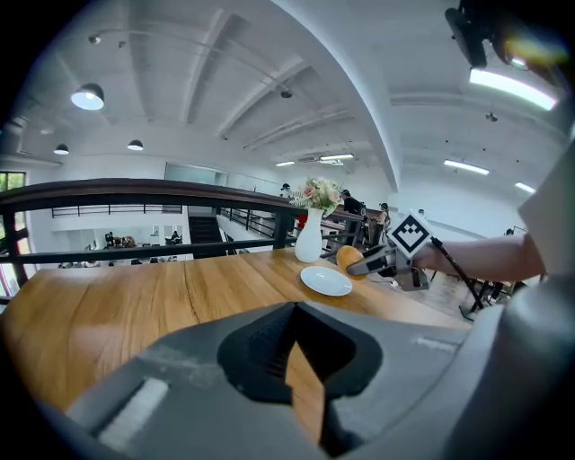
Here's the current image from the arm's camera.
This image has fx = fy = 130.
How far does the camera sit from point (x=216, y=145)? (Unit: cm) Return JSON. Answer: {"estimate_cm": 484.4}
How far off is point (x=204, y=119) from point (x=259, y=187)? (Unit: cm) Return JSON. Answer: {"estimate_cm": 364.1}
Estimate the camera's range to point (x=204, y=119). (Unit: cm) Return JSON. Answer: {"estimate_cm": 344.5}
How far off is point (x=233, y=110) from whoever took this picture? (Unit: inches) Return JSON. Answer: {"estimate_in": 123.2}
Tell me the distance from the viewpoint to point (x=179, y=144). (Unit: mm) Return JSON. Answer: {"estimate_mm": 3838}
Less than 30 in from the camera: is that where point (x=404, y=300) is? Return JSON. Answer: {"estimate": true}
